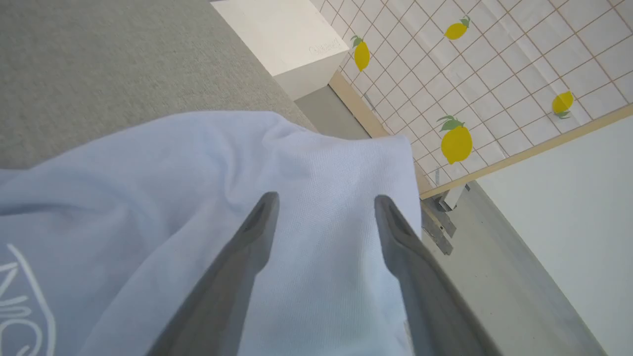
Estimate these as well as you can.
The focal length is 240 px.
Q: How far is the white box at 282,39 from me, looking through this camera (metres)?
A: 0.572m, roughly.
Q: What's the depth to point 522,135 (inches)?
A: Estimated at 19.6in.
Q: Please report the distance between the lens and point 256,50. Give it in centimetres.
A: Its depth is about 52.2cm.
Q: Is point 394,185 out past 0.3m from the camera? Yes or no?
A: No.
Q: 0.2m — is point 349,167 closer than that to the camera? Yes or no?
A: Yes.
